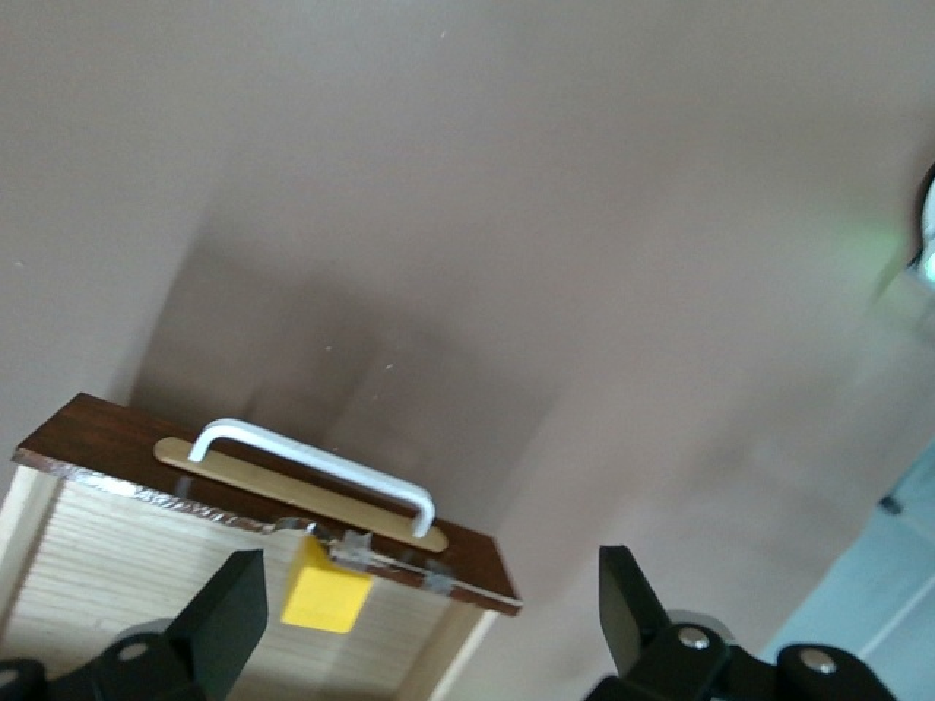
- Does the white handle at x=235, y=430 have to be shifted right or left in the frame to come in line with the gripper?
- Right
- If the camera stays put, does the yellow block at x=326, y=595 need to go right or left to end up horizontally centred?
- Right
- For moving the white handle at x=235, y=430 to the yellow block at x=326, y=595, state the direction in the image: up or down.
- Down
